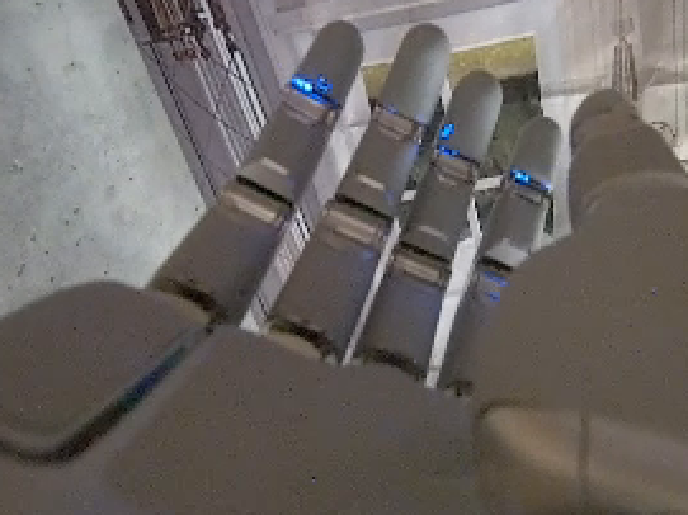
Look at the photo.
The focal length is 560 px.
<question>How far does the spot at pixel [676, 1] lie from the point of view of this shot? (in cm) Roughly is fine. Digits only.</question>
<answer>40</answer>
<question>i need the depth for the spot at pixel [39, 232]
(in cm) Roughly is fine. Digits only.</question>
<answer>58</answer>
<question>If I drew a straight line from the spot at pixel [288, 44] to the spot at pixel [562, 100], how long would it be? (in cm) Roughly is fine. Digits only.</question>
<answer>26</answer>
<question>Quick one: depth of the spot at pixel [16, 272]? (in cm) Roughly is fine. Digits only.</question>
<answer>56</answer>
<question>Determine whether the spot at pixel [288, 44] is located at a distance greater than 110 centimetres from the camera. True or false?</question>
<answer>false</answer>
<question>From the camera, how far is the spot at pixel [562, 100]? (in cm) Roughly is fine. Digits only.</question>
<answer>47</answer>
